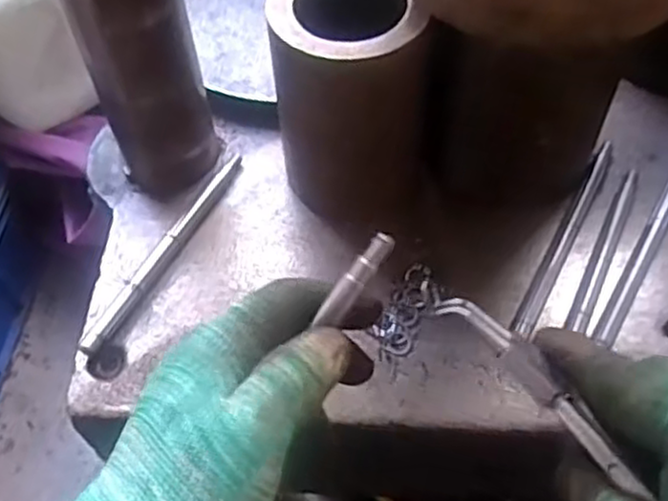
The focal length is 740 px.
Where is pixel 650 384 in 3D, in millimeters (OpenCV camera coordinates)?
(118, 50, 281)

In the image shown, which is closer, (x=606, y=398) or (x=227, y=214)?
(x=606, y=398)

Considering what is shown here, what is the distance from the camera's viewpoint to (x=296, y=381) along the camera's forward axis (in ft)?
0.90

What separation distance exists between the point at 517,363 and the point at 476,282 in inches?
6.10

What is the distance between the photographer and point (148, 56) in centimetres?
41.2

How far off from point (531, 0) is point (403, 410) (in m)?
0.22

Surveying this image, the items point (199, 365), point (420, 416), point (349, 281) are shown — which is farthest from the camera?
point (420, 416)

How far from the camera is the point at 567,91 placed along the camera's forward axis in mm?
409

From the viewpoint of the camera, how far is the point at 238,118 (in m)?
0.52

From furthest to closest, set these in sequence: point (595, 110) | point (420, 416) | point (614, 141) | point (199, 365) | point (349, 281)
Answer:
point (614, 141)
point (595, 110)
point (420, 416)
point (349, 281)
point (199, 365)

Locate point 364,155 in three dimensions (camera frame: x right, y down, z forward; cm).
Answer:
(1.7, -5.4, 41.6)

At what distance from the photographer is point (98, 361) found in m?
0.42

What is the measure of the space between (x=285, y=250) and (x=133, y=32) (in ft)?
0.52

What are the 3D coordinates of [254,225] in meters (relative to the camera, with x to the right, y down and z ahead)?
(-0.051, -0.016, 0.475)

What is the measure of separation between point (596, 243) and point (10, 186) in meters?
0.67

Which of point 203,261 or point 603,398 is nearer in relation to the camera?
point 603,398

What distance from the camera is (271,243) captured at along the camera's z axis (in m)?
0.47

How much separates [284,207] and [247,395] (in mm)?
227

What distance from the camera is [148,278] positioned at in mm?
444

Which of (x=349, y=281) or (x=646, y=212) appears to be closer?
(x=349, y=281)

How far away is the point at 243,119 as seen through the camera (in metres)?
0.52

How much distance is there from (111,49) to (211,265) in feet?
0.46

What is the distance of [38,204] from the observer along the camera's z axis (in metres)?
0.87
